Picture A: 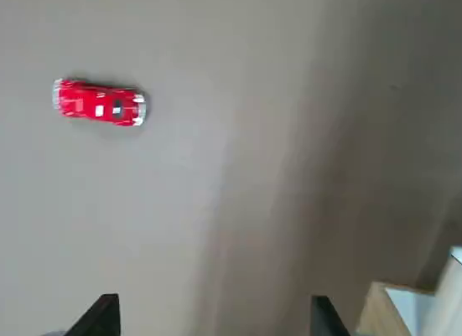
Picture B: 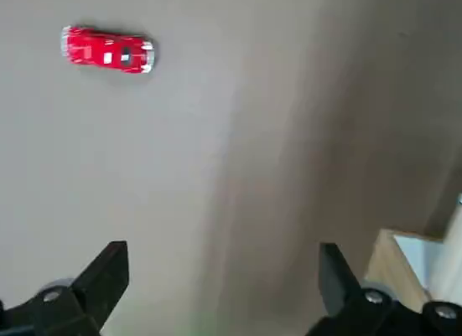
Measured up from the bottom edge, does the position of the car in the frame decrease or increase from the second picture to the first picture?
decrease

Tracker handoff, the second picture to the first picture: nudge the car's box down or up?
down

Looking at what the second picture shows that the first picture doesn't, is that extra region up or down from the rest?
down

